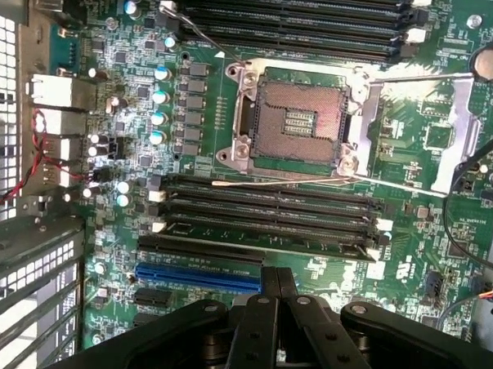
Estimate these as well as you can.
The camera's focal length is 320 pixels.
Find the distance between the spot at (167, 166) and the camera. Give it in centimetres. Digits only. 22.2
distance camera the spot at (393, 296)
Give it in centimetres. Digits only. 22.6
Is the green motherboard at pixel (414, 134) in excess of 9cm from the lens? Yes or no? yes
The square metal processor socket at pixel (296, 118) is how far from the camera? Give it in centimetres. Digits only. 21.1
distance camera the spot at (200, 141)
Give it in centimetres. Digits only. 21.8
Can you see whether the spot at (115, 363) or the spot at (489, 337) is farther from the camera? spot at (489, 337)
